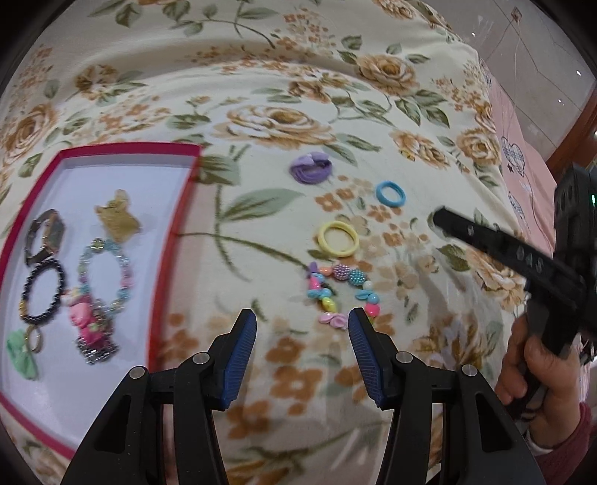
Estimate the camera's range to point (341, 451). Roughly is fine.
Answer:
That's 11 cm.
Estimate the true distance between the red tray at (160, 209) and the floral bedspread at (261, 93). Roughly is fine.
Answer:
They're about 27 cm apart.
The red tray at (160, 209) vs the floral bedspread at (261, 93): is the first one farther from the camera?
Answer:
No.
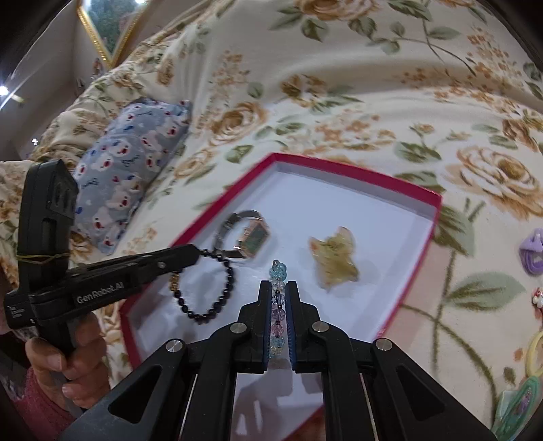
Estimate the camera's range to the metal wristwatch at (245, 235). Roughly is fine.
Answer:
That's 19 cm.
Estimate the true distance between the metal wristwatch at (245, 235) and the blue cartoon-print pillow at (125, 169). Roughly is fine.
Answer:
They're about 52 cm apart.
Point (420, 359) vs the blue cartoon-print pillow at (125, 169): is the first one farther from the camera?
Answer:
No.
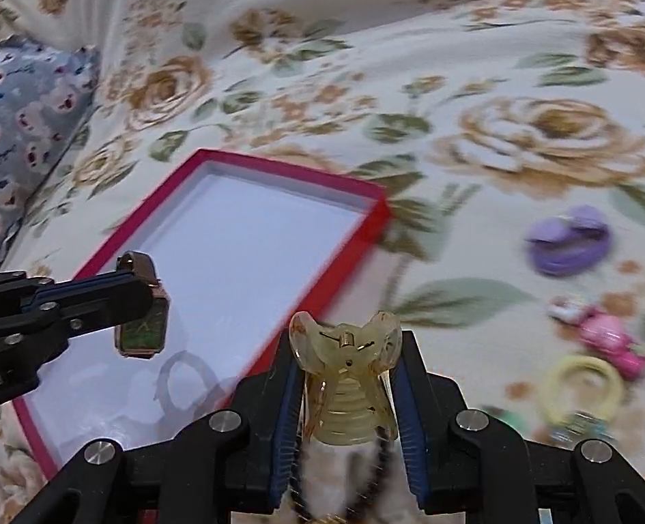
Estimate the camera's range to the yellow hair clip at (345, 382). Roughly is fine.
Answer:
That's 11 cm.
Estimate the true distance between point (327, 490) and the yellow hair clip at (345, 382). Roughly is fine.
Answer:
They're about 10 cm apart.
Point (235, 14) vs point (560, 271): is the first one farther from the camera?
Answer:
Yes.
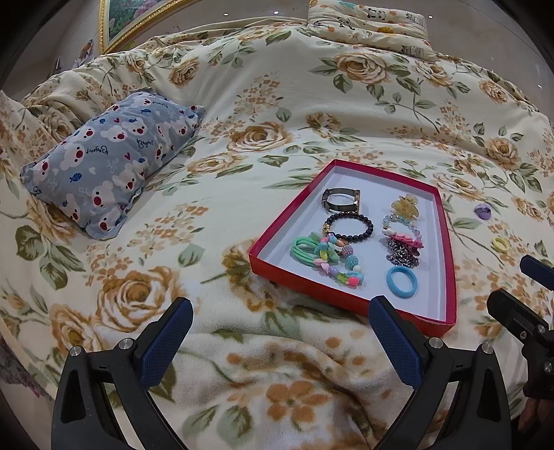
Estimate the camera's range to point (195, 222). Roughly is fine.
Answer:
That's 34 cm.
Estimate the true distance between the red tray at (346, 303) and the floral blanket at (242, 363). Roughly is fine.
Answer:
They're about 10 cm apart.
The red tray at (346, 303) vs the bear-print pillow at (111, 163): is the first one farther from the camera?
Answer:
No.
